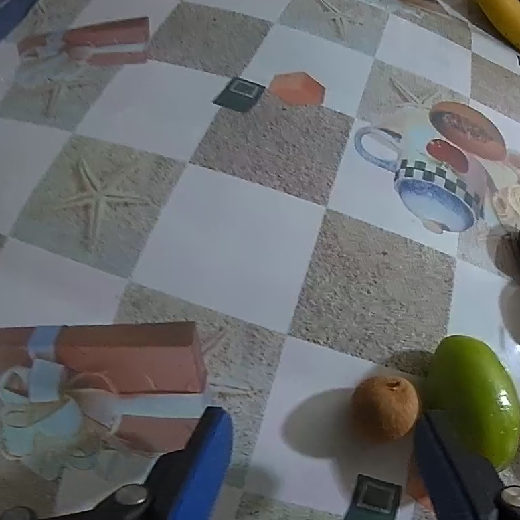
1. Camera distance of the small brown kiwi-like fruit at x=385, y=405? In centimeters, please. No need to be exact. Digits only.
14
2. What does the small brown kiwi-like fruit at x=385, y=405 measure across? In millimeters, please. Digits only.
24
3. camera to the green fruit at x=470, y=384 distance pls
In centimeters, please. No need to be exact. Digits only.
14
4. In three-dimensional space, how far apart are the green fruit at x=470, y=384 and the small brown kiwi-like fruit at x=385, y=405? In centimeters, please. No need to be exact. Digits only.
3
